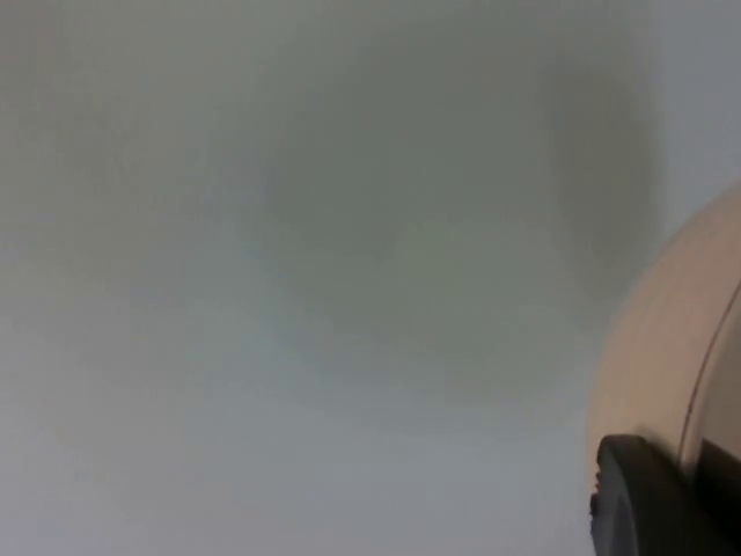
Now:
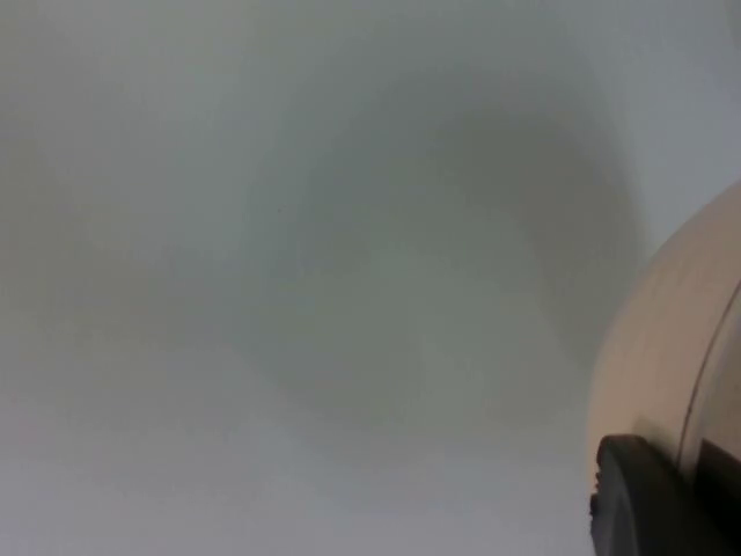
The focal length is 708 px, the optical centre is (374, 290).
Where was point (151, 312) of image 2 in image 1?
[409, 311]
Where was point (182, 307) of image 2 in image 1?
[434, 312]
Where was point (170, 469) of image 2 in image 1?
[393, 447]
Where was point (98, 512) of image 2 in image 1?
[330, 471]
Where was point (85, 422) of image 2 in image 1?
[337, 393]
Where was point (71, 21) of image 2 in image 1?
[407, 47]
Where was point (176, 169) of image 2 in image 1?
[459, 193]
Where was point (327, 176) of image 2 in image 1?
[578, 222]
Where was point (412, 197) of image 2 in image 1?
[643, 255]
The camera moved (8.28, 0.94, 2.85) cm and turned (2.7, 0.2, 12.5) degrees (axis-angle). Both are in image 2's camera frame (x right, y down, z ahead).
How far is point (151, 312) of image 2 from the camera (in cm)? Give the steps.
Same point in image 1: (409, 311)
Lens distortion: small
With the camera's turn undone = (409, 311) rotated by (-2.7, -0.2, -12.5) degrees = (414, 336)
Parallax in x = 414 − 151 = 263 px
Pixels from centre = 414 − 374 = 40 px
Depth = (focal length × move right − pixels from centre × move ahead) ÷ parallax = (708 × 8.28 − 40 × 2.85) ÷ 263 = (5862.24 − 114) ÷ 263 = 5748.24 ÷ 263 = 21.9 cm
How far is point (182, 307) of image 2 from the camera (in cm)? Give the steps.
Same point in image 1: (434, 312)
Lens distortion: small
With the camera's turn undone = (434, 312) rotated by (-2.7, -0.2, -12.5) degrees = (439, 332)
Parallax in x = 439 − 182 = 257 px
Pixels from centre = 439 − 374 = 65 px
Depth = (focal length × move right − pixels from centre × move ahead) ÷ parallax = (708 × 8.28 − 65 × 2.85) ÷ 257 = (5862.24 − 185.25) ÷ 257 = 5676.99 ÷ 257 = 22.1 cm
